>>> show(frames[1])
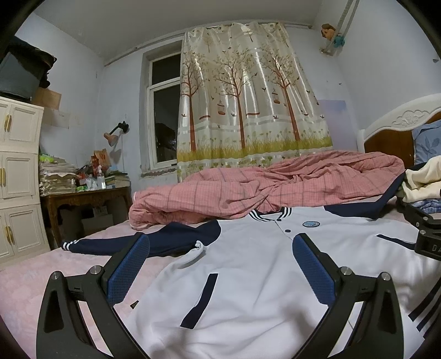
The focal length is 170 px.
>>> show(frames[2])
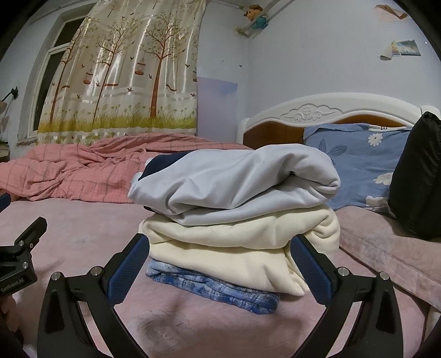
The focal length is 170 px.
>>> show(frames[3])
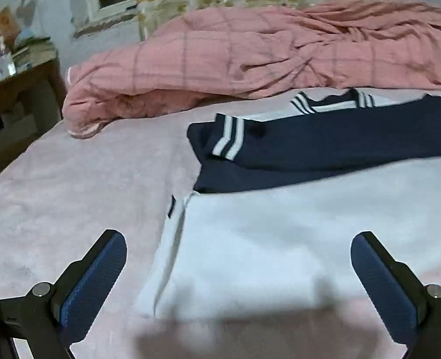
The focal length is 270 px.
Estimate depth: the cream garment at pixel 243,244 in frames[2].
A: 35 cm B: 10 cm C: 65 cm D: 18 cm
D
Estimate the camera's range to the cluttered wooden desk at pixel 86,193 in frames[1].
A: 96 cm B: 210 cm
A
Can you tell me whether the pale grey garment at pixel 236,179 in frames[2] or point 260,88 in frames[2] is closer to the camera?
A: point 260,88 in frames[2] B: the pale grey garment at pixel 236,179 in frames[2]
B
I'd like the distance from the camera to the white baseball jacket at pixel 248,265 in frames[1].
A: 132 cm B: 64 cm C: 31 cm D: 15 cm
C
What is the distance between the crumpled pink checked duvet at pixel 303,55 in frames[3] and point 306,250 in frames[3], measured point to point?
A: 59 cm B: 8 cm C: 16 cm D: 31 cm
A
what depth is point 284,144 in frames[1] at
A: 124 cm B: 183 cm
A
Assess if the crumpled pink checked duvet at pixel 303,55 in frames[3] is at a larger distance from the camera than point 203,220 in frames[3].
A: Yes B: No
A
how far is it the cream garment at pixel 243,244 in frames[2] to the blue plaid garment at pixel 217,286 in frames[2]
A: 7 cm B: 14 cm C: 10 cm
A
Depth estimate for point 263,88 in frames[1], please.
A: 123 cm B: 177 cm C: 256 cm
A
